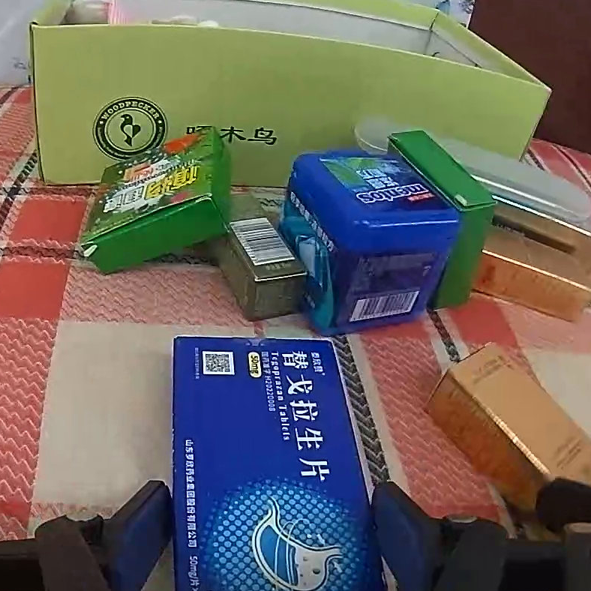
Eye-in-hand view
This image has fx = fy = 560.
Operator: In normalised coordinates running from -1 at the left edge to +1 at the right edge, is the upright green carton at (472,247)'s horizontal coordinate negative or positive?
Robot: positive
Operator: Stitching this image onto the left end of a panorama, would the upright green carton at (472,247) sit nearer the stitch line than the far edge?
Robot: yes
